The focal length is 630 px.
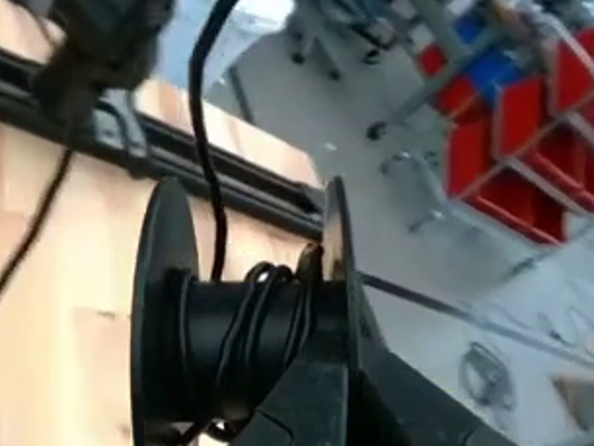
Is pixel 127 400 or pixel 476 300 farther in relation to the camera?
pixel 476 300

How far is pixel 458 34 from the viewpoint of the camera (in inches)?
139.33

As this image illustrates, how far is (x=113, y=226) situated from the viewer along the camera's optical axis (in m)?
0.544

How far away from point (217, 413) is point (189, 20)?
1.665 metres

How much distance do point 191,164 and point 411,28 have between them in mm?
3450

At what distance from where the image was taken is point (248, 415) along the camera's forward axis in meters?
0.120

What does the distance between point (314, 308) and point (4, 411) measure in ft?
1.081

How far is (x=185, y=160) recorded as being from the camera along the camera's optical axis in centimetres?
66.6

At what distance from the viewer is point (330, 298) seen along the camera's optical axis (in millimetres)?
118

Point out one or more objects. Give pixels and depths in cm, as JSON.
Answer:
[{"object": "black spool", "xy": [230, 339], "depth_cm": 11.6}]

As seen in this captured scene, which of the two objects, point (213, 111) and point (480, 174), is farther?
point (480, 174)

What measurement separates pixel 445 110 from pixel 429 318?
1.281 meters

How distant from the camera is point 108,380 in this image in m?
0.442

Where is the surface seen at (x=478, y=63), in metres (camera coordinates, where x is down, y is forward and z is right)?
(-0.849, 3.414, 0.965)

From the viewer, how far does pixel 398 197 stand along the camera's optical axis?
3361 millimetres

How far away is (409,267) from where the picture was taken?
292.6 cm

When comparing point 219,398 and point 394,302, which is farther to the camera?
point 394,302

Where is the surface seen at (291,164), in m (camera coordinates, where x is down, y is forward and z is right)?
(-0.078, 0.856, -0.008)
